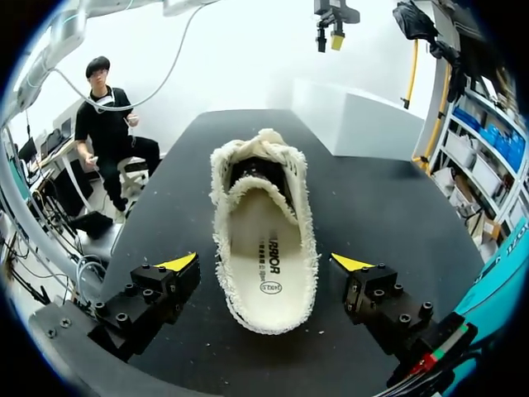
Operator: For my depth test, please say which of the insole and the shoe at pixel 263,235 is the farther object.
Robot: shoe
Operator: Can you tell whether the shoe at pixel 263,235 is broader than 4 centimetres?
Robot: Yes.
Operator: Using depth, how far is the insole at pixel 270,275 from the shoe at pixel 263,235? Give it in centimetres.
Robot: 3.6
